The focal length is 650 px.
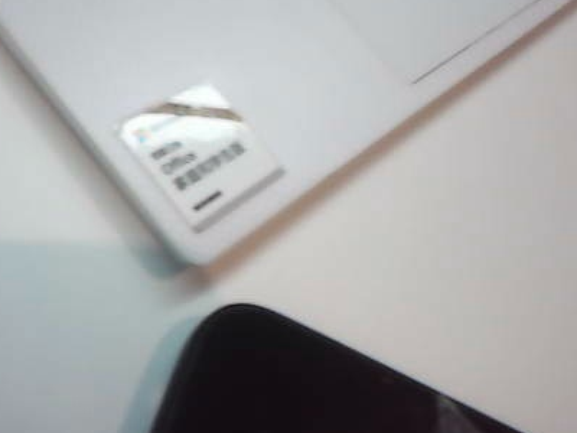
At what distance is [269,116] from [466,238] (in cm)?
6.7

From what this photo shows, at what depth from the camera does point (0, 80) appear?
140mm

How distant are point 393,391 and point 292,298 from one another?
0.097 ft

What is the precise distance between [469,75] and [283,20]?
7.3 centimetres

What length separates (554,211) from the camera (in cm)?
21.1

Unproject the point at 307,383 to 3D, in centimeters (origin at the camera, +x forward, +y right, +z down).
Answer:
(13.7, 0.4, 3.4)

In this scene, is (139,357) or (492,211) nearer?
(139,357)

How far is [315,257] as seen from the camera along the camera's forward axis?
161mm

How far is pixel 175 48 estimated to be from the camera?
159mm

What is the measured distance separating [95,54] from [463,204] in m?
0.11

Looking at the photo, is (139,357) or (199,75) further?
(199,75)

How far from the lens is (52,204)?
0.444 feet

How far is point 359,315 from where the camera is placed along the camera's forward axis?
16.0 centimetres

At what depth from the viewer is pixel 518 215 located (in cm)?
20.2

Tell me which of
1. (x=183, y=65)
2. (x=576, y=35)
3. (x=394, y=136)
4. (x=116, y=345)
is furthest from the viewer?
(x=576, y=35)

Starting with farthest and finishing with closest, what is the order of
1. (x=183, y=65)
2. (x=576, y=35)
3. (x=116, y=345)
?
(x=576, y=35) > (x=183, y=65) > (x=116, y=345)

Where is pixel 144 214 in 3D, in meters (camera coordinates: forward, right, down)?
(0.140, -0.031, 0.000)

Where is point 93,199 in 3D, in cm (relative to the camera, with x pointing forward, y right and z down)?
(14.0, -4.2, -0.4)

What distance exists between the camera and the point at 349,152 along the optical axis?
0.568ft

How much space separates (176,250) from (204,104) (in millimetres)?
39

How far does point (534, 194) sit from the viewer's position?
210 millimetres

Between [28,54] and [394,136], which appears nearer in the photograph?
[28,54]

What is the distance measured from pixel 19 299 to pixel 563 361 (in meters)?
0.14
